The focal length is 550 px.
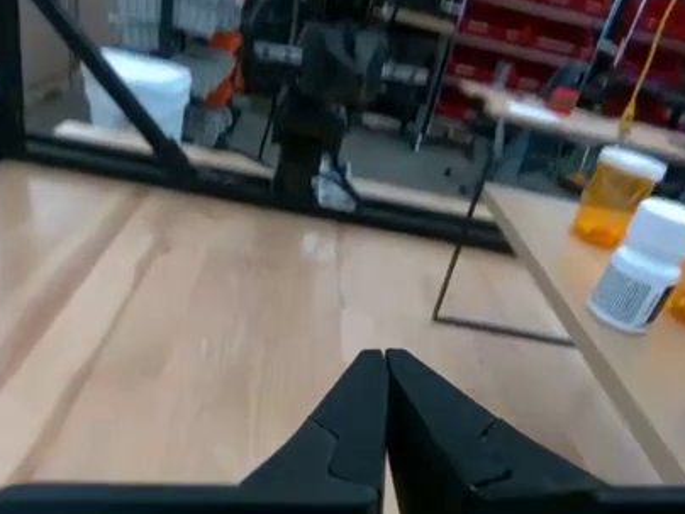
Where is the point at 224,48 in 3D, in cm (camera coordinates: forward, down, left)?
(302.0, -113.4, 64.5)

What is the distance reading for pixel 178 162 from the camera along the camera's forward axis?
0.68 m

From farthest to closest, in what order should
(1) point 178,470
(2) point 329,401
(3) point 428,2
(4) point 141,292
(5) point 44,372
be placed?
(3) point 428,2, (4) point 141,292, (5) point 44,372, (1) point 178,470, (2) point 329,401

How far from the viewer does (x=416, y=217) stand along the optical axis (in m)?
0.76

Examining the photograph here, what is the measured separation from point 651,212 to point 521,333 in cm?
30.7

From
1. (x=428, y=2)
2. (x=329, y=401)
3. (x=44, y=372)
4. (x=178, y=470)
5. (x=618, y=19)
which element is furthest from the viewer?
(x=618, y=19)

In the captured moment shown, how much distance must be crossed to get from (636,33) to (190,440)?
4.63 metres

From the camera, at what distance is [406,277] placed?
0.63 metres

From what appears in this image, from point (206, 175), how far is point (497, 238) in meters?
0.40

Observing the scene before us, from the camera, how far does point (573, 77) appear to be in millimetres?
3243

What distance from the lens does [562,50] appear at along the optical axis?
13.030 feet

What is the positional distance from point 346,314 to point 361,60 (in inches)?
9.13

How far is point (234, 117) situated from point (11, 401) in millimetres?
3411

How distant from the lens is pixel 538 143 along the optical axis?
114.11 inches

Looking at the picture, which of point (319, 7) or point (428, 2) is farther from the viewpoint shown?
point (428, 2)

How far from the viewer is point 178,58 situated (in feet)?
8.46

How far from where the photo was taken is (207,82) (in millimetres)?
2798

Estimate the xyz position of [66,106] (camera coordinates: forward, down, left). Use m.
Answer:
(3.316, -0.914, 1.673)

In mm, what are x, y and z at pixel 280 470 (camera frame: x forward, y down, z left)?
(60, 24, 7)

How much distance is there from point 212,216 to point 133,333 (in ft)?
0.82

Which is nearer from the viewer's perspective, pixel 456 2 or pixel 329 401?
pixel 329 401

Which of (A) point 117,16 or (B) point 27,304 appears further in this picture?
(A) point 117,16

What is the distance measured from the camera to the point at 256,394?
1.330ft
